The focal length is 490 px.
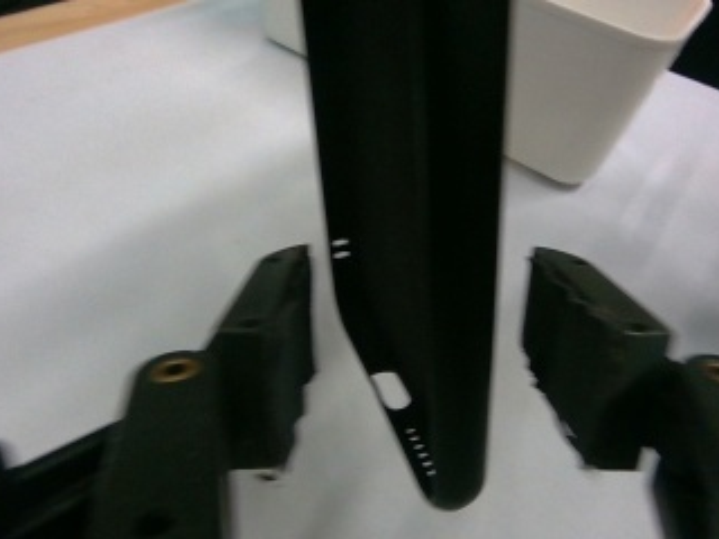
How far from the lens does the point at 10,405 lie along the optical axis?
17.6 cm

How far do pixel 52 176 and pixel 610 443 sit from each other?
277 millimetres

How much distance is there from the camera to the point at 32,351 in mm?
190

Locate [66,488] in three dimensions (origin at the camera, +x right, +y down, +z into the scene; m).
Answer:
(-0.037, 0.028, 0.062)

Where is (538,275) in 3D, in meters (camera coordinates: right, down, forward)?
(0.035, 0.001, 0.095)

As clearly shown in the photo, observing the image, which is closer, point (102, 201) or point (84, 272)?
point (84, 272)

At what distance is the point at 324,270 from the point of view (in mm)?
231

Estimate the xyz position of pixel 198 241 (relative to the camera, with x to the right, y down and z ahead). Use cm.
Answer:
(-7.6, -1.3, 23.5)

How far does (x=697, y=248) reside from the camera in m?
0.27

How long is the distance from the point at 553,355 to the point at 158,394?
0.07 m

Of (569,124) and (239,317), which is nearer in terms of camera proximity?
(239,317)

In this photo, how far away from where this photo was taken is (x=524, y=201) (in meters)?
0.28

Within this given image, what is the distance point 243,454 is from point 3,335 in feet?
0.55

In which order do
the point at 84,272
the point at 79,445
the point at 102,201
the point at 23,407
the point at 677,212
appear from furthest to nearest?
the point at 677,212 → the point at 102,201 → the point at 84,272 → the point at 23,407 → the point at 79,445

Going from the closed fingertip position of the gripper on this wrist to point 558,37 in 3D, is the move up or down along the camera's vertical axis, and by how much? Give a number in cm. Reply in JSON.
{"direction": "up", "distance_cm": 12.2}

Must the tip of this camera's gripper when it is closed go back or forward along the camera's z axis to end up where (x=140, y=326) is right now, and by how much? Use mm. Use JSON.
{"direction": "forward", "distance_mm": 89}

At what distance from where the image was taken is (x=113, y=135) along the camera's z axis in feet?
0.93

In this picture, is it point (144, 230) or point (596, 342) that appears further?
point (144, 230)

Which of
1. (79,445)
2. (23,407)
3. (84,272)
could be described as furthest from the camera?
(84,272)

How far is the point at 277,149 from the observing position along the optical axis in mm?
288

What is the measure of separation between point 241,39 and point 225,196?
0.589 ft

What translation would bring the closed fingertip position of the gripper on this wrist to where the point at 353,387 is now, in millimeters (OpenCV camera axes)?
(-15, 39, 80)

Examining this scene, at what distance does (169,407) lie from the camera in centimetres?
6.2

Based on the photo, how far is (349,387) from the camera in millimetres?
193

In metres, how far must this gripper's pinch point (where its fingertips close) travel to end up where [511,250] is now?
0.15

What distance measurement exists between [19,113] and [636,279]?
1.167 ft

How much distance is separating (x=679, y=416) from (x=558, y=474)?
129mm
